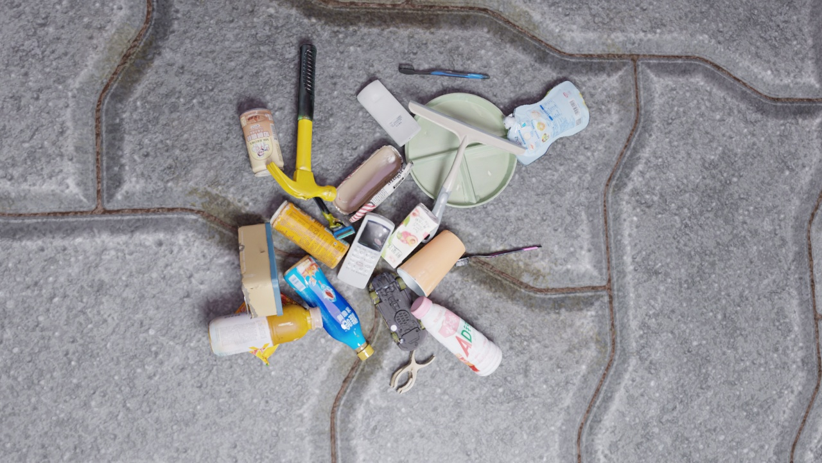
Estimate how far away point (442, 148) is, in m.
1.157
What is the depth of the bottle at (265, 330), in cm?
102.0
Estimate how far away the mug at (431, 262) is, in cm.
112.6
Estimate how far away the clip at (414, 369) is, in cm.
112.5
